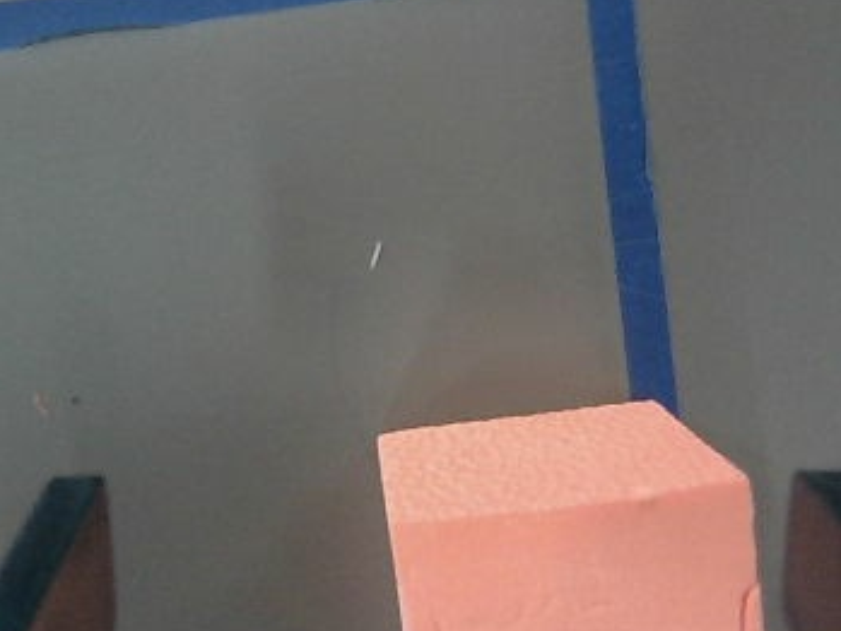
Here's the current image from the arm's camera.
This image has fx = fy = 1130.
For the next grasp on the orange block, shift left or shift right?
right
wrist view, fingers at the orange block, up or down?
down
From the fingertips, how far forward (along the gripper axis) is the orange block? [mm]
18
